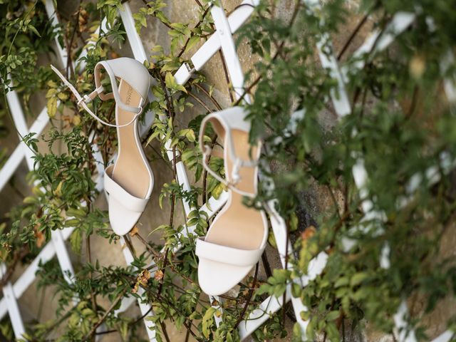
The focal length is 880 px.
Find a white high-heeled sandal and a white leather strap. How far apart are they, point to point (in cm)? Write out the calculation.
White high-heeled sandal: pixel (234, 218), depth ≈ 110.6 cm
White leather strap: pixel (102, 96), depth ≈ 120.3 cm
Gap across the image ≈ 24.2 cm
Depth gap = 120.3 − 110.6 = 9.7 cm
Distance = √(gap across the image² + depth gap²) = √(24.2² + 9.7²) = 26.1 cm
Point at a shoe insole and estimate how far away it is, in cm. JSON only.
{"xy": [234, 211], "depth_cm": 110.4}
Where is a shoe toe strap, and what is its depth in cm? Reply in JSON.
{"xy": [227, 254], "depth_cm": 107.6}
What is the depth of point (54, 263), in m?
1.42
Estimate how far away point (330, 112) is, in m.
1.06
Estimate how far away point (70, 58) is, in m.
1.32
